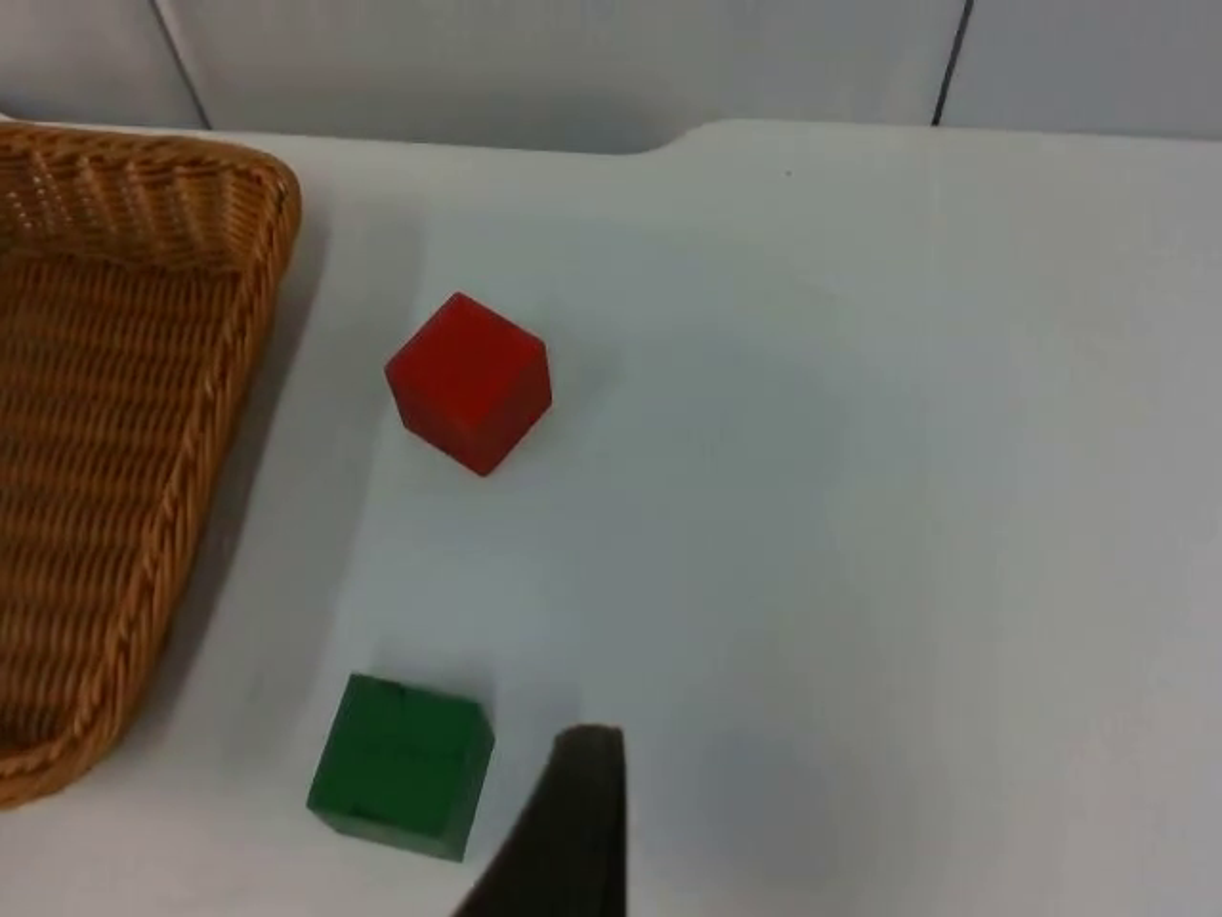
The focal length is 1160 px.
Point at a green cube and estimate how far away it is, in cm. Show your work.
Position in the image: (400, 763)
Endpoints: (328, 744), (483, 786)
Apparent span = √((483 - 328)² + (786 - 744)²) = 161 px
Real span ≈ 6.1 cm
Distance = focal length × real span / apparent span = 1160 × 6.1 / 161 = 44.0 cm
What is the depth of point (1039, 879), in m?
0.430
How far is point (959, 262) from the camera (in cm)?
56.4
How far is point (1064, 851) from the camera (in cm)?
43.5
